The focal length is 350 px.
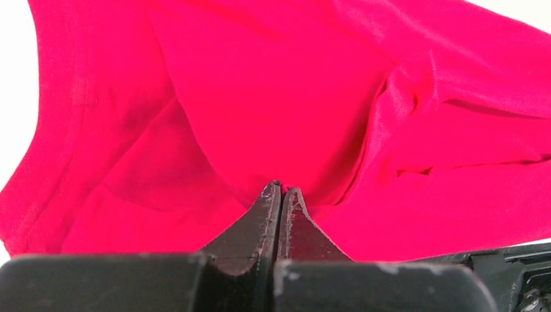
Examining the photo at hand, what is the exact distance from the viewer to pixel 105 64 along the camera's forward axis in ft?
0.660

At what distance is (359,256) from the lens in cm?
29.1

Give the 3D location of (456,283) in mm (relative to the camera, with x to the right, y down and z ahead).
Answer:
(16, 12, 30)

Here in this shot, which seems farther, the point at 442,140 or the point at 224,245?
the point at 442,140

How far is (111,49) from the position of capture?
201mm

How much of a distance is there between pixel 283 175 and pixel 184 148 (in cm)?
6.9

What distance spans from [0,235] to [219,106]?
0.144 metres

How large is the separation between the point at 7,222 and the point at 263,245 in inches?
7.53

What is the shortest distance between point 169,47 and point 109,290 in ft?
0.648

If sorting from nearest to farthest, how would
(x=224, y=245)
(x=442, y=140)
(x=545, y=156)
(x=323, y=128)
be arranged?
(x=224, y=245), (x=323, y=128), (x=442, y=140), (x=545, y=156)

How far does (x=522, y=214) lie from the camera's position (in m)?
0.355

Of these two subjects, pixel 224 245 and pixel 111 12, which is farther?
pixel 111 12

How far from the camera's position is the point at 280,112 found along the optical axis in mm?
239

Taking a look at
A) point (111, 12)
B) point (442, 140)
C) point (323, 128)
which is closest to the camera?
point (111, 12)

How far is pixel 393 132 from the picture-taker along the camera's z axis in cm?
27.2

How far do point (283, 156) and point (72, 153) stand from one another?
0.422 feet

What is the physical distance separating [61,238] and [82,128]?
0.068 metres

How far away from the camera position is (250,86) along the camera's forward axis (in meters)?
0.226

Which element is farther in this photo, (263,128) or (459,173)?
(459,173)

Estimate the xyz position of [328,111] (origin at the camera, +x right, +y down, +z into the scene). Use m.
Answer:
(0.039, -0.032, 0.249)

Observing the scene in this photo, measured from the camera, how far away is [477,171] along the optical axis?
1.058 ft

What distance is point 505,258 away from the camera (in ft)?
1.288

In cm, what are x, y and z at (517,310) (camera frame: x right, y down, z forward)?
(30.2, 19.3, 41.1)
